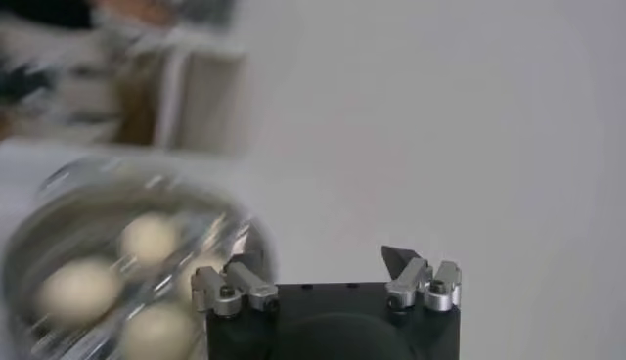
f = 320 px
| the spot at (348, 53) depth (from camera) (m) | 0.608 |
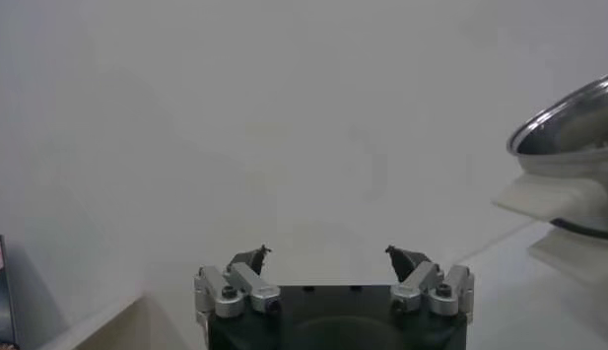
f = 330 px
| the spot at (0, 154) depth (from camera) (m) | 0.634 |
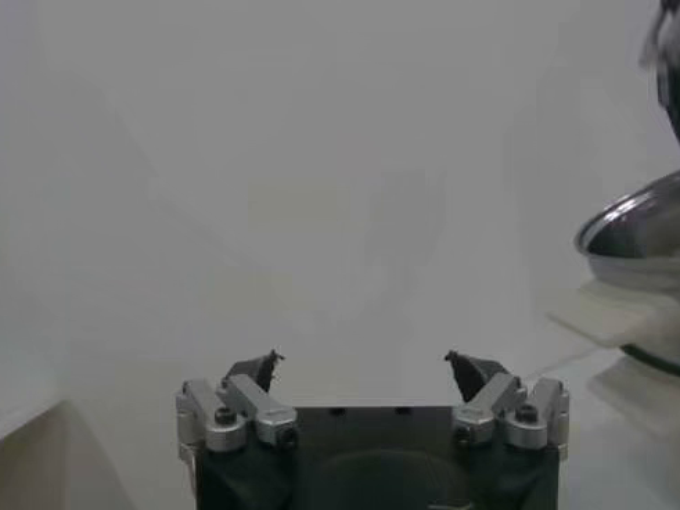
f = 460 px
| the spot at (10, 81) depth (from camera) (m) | 0.579 |
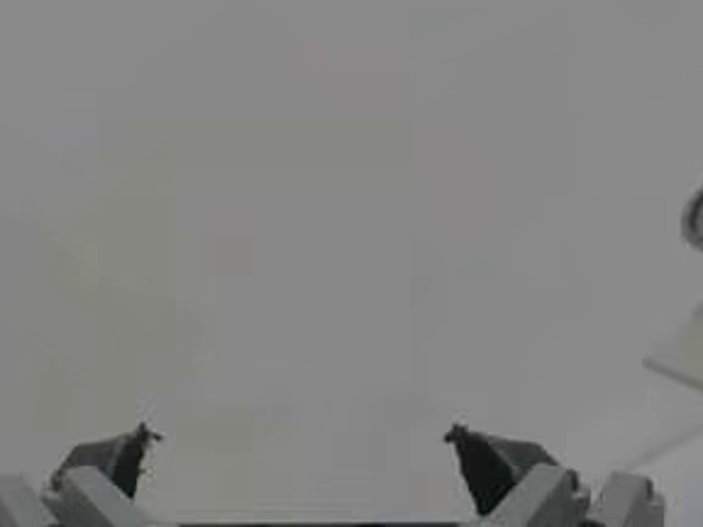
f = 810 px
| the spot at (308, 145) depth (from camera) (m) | 0.584 |
